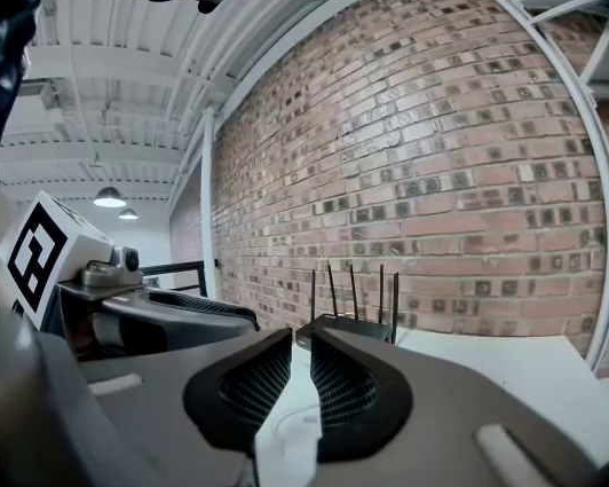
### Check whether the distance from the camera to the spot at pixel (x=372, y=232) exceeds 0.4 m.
yes

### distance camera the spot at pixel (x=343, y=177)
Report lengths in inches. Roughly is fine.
Its depth is about 25 in.

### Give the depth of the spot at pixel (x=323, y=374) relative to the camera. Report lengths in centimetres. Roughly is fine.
Around 9 cm.

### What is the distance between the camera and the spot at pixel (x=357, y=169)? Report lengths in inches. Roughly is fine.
About 23 in.

